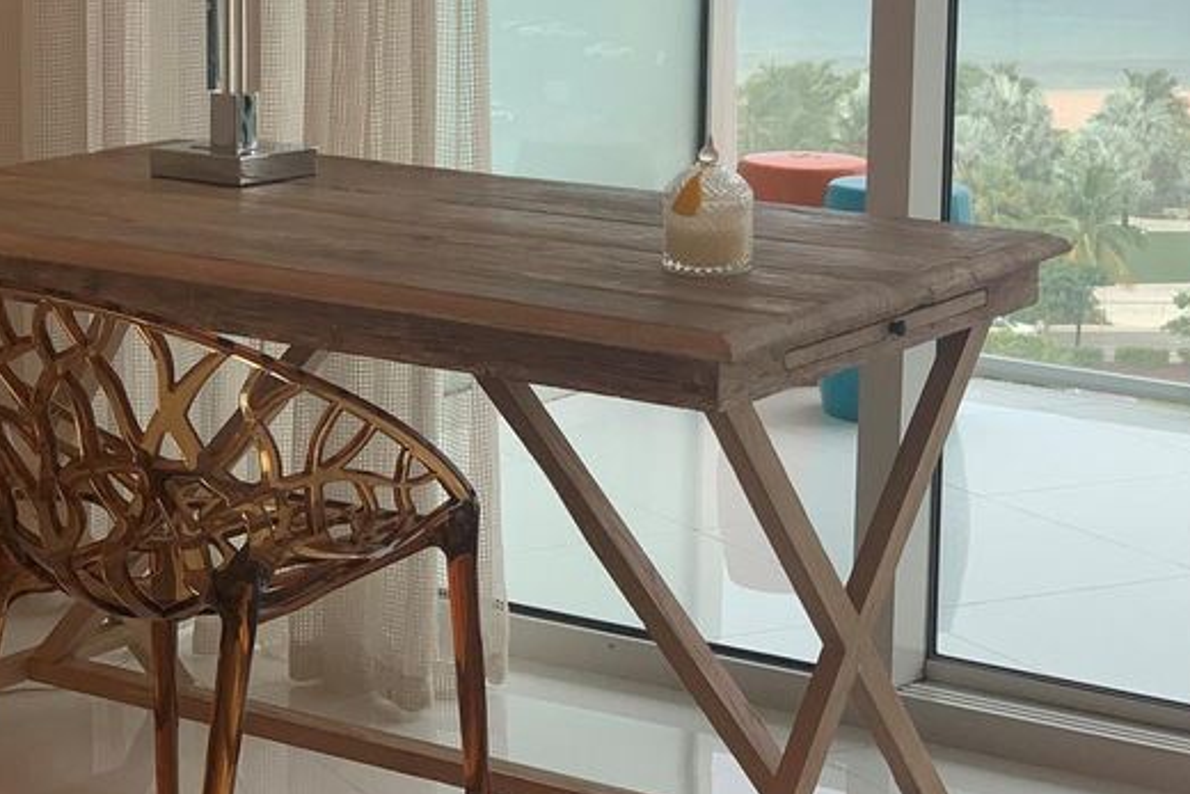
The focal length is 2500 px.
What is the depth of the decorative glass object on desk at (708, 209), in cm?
237.9
